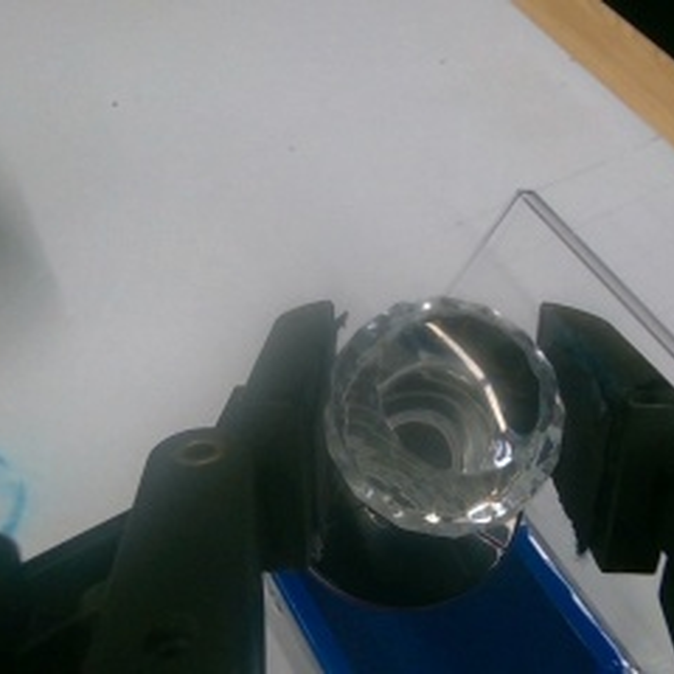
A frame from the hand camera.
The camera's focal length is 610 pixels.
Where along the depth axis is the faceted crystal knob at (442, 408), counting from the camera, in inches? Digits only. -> 3.6
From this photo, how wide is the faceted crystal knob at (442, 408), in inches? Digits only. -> 1.3
